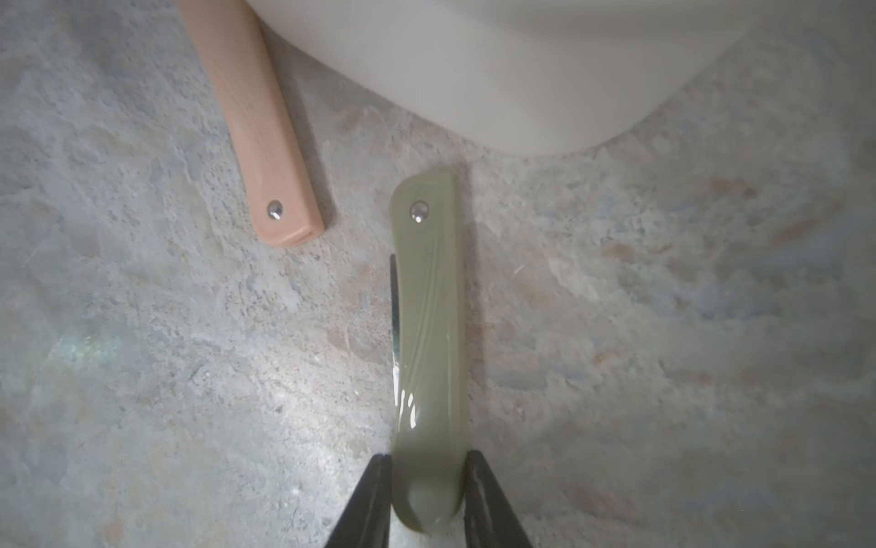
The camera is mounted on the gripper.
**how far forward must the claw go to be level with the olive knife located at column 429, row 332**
0.011 m.

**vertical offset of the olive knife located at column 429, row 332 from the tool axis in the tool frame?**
Up: 0.037 m.

